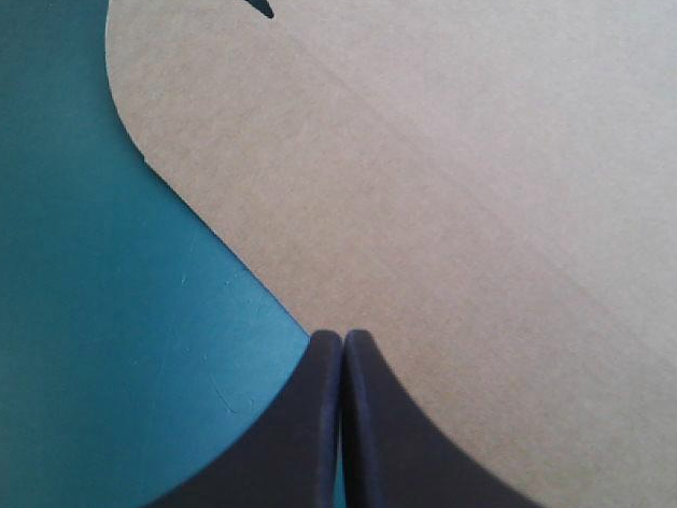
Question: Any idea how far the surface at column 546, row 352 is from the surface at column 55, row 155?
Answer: 26.4 cm.

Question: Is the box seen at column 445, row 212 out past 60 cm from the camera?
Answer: No.

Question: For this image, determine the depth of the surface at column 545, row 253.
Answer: 25.4 cm.

